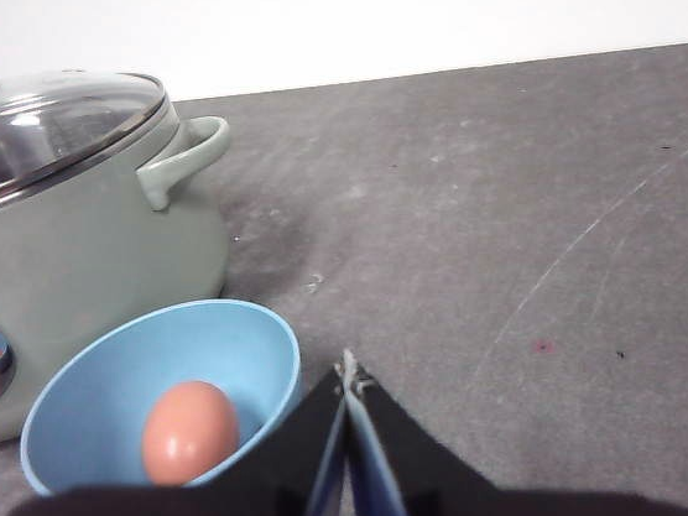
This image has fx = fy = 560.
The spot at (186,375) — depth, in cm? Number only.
29.4
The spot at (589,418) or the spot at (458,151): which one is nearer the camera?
spot at (589,418)
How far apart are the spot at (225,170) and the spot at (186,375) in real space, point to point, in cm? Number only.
34.3
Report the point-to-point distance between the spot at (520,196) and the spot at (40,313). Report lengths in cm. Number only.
33.2
